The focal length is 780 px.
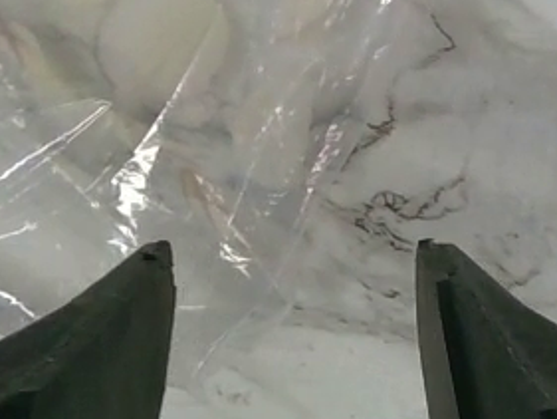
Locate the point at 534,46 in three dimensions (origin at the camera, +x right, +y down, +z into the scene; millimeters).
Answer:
(62, -40, 184)

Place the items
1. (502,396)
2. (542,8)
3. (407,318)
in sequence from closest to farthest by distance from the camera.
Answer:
(502,396), (542,8), (407,318)

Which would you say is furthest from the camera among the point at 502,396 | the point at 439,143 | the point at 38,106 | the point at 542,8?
the point at 38,106

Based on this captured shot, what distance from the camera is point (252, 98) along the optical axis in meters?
0.223

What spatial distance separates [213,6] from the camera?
21.7cm

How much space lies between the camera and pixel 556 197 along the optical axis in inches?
7.71

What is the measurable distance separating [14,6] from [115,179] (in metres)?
0.063

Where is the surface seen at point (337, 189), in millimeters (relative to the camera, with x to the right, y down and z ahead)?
(17, -6, 223)

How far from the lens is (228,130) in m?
0.230

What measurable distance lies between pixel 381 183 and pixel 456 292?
0.341 feet

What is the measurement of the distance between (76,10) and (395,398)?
0.154 meters

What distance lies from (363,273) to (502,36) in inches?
3.17

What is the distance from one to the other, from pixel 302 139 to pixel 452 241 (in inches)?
2.00

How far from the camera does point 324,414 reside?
0.845ft

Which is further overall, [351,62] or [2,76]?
[2,76]

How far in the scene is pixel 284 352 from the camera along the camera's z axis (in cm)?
25.4

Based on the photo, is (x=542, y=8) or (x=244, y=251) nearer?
(x=542, y=8)

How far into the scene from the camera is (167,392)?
0.931ft

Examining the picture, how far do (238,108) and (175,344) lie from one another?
9.3 centimetres

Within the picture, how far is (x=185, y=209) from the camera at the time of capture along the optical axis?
0.249 m

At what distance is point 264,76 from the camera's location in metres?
0.218

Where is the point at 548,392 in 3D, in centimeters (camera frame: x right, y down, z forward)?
(2.7, 1.8, 7.6)
